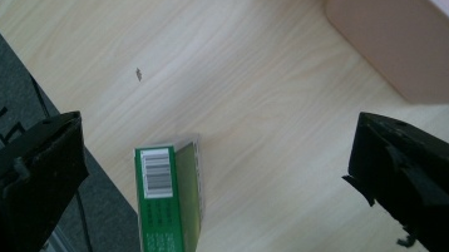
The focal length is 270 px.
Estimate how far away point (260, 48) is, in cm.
30.7
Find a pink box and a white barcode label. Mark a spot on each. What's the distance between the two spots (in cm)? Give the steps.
Pink box: at (391, 5), depth ≈ 19.7 cm
White barcode label: at (157, 188), depth ≈ 17.8 cm
Difference in the image plane ≈ 21.2 cm
Depth difference = 19.7 - 17.8 = 1.9 cm
Distance = sqrt(difference in the image plane^2 + depth difference^2) = sqrt(21.2^2 + 1.9^2) = 21.3 cm
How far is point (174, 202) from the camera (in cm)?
17.6
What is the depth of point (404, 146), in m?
0.070
